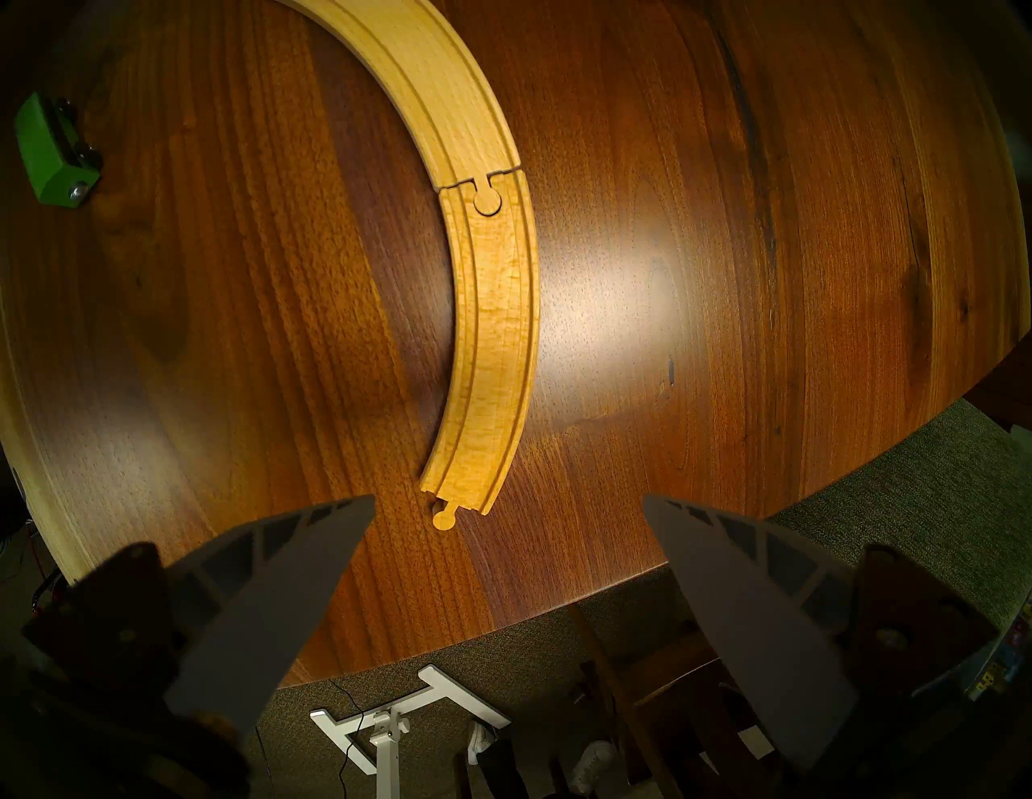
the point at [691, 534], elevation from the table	0.13m
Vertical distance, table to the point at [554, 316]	0.00m
